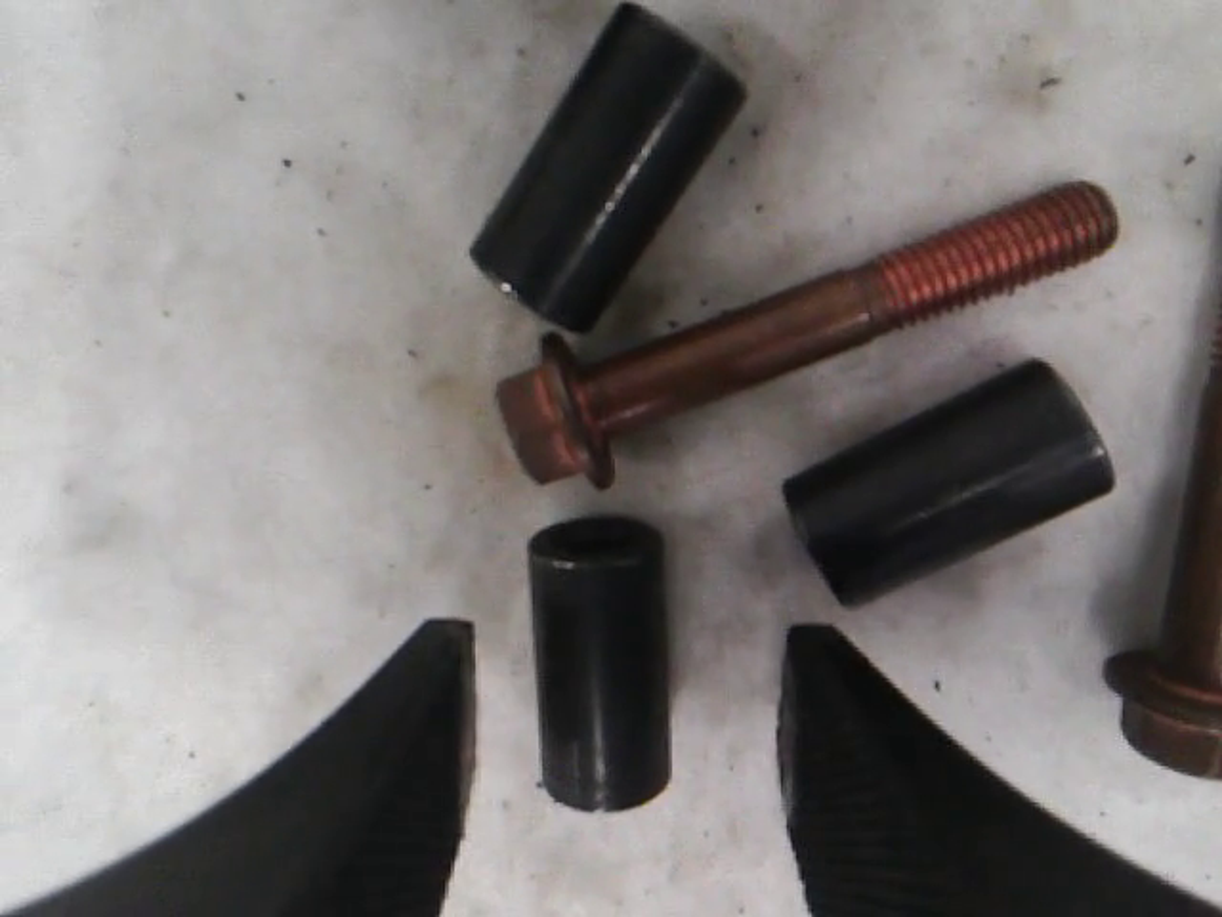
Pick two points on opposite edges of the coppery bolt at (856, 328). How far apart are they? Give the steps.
True size: about 7.1 cm
Opposite edges: (508, 431), (1087, 261)
Size in pixels = sqrt((1087 - 508)^2 + (431 - 261)^2) = 603 px
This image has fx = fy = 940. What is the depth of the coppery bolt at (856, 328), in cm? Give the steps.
Depth = focal length * true size / size in pixels = 940 * 7.1 / 603 = 11.1 cm
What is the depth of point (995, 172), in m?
0.113
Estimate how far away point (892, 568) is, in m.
0.112
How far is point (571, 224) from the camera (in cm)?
10.5
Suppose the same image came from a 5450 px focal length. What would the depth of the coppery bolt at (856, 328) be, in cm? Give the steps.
Depth = focal length * true size / size in pixels = 5450 * 7.1 / 603 = 64.2 cm
